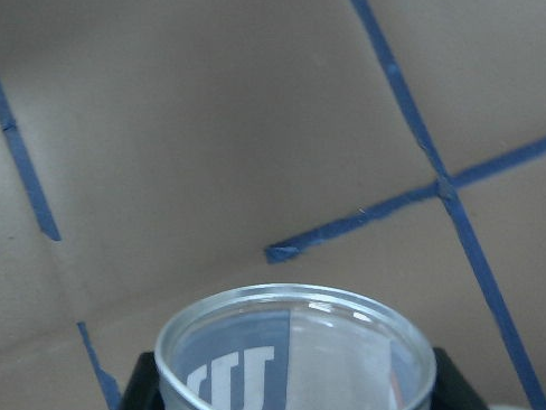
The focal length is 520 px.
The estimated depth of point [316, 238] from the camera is 12.7 in.
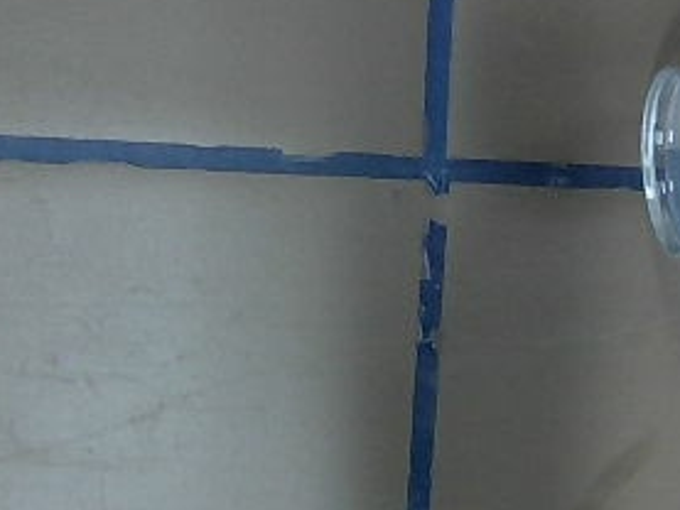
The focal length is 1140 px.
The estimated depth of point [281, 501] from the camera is 19.4 in.
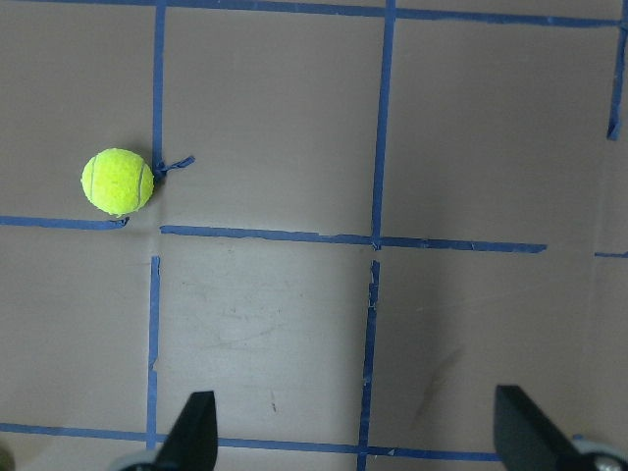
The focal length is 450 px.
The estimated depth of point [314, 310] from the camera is 19.8 in.
